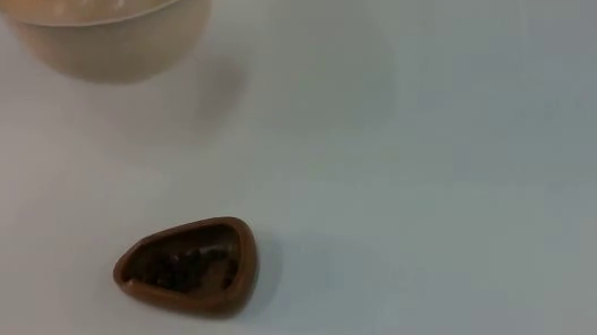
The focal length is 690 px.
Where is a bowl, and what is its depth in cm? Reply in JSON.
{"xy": [195, 267], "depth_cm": 47.6}
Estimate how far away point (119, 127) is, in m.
0.585
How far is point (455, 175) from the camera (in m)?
0.526
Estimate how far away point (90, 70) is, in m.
0.422
